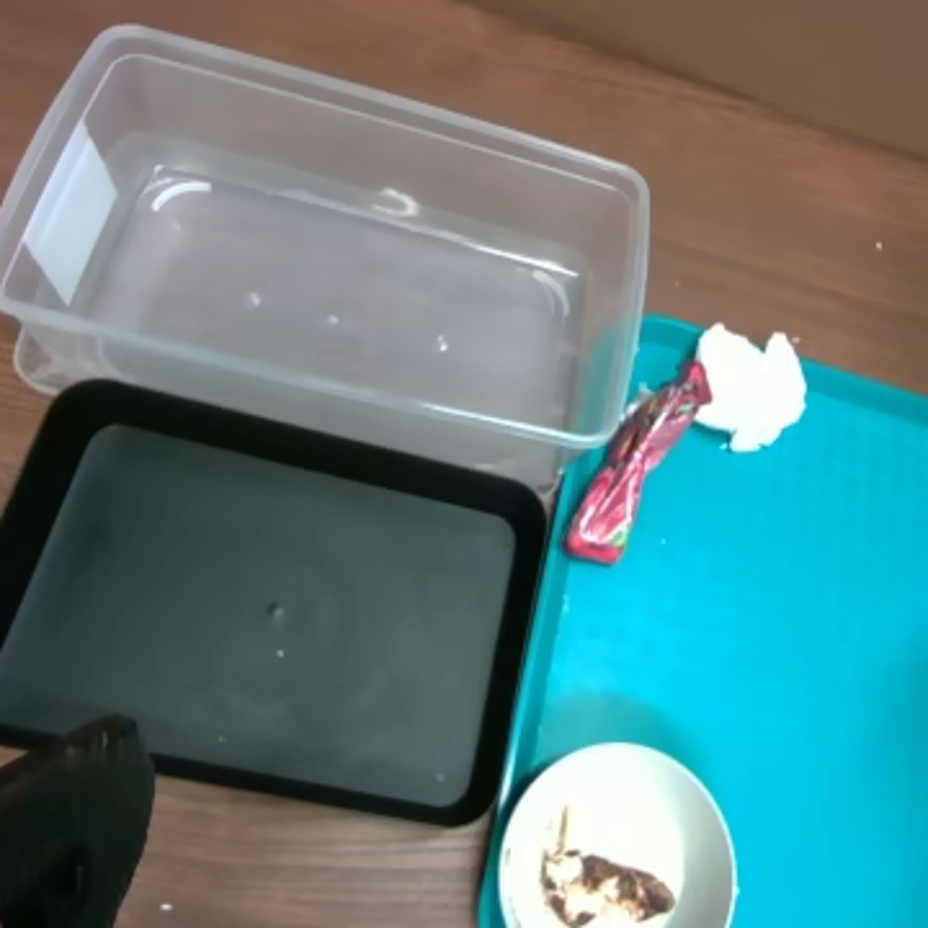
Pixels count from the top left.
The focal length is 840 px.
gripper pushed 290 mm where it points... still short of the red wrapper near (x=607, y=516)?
yep

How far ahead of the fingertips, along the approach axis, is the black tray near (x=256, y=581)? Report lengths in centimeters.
31.2 cm

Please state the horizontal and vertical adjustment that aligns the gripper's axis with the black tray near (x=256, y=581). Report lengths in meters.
0.163 m to the left, then 0.186 m down

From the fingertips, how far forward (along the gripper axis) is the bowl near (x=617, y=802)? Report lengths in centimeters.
25.0 cm

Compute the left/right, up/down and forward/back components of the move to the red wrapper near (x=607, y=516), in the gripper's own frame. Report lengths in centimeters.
3.2 cm to the right, then 17.4 cm down, then 36.4 cm forward

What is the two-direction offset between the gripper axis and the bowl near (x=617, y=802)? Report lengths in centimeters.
3.4 cm to the right, then 28.4 cm down

